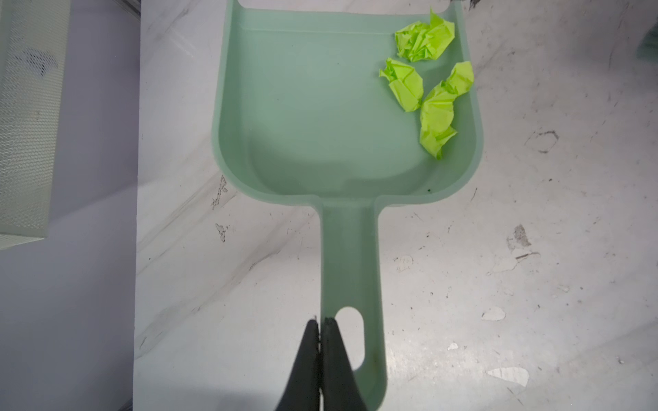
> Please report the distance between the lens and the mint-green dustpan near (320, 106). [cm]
About 15.2 centimeters
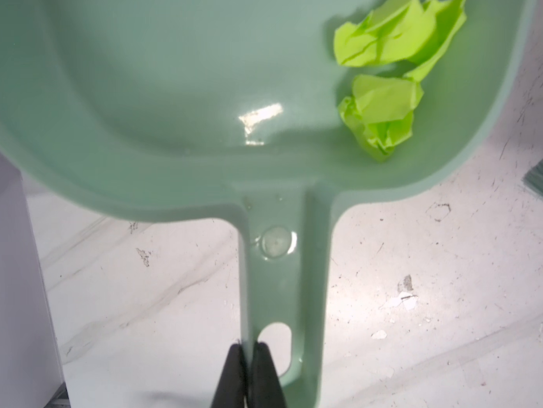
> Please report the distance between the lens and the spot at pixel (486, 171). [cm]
About 30.5 centimeters
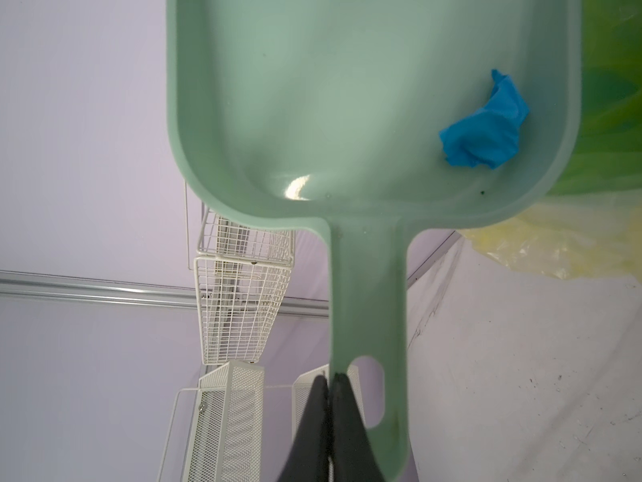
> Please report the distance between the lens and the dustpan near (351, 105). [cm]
About 12.9 centimeters
